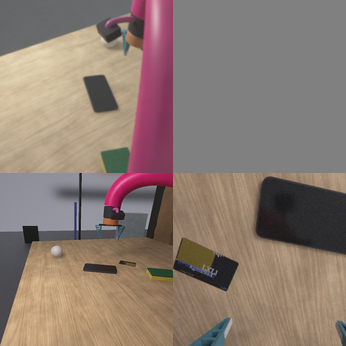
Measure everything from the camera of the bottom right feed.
Question: camera to the surface at column 188, row 252 distance pls
Report lengths in cm.
Answer: 26.7 centimeters.

Question: Which is the more faraway one, the phone located at column 316, row 217 or the card located at column 204, row 264?
Answer: The card.

Question: The surface at column 326, row 239 is how far from the camera, in cm?
Answer: 22.4 centimeters.

Question: How far from the camera would you say the surface at column 281, row 231 is, in cm?
Answer: 23.0 centimeters.

Question: If you stretched a string from the surface at column 235, row 343 straight to the surface at column 326, row 239, how long would it be, in cm?
Answer: 24.2 centimeters.

Question: Which sits closer to the camera, the surface at column 235, row 343 or the surface at column 248, row 256, in this frame?
Answer: The surface at column 248, row 256.

